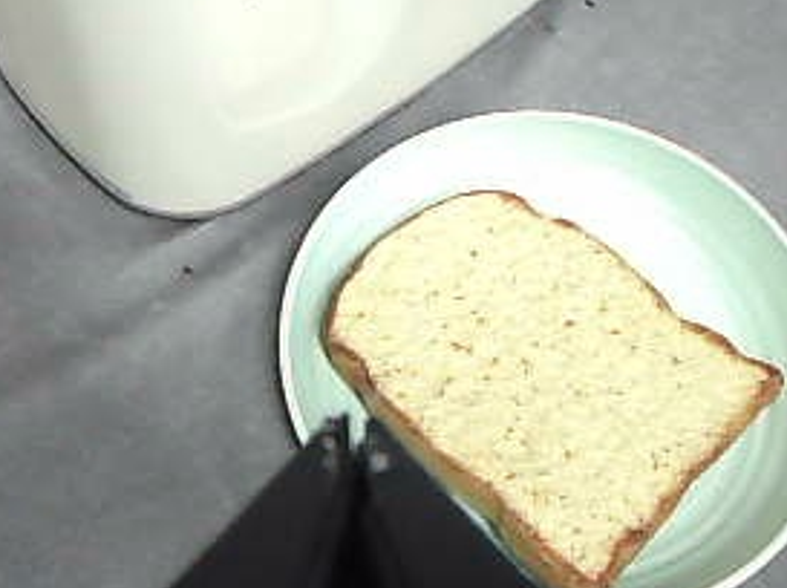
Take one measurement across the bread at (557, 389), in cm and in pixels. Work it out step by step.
Physical size ~ 14.2 cm
Opposite edges: (381, 240), (682, 495)
Size in the image = sqrt((682 - 381)**2 + (495 - 240)**2) = 394 px
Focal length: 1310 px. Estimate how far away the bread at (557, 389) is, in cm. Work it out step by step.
Distance from the camera = focal length * physical size / size in the image = 1310 * 14.2 / 394 = 47.2 cm
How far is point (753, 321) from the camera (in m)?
0.497
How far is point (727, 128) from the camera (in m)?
0.550
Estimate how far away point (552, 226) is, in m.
0.508
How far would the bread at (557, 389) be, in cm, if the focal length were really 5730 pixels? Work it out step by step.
Distance from the camera = focal length * physical size / size in the image = 5730 * 14.2 / 394 = 206.5 cm
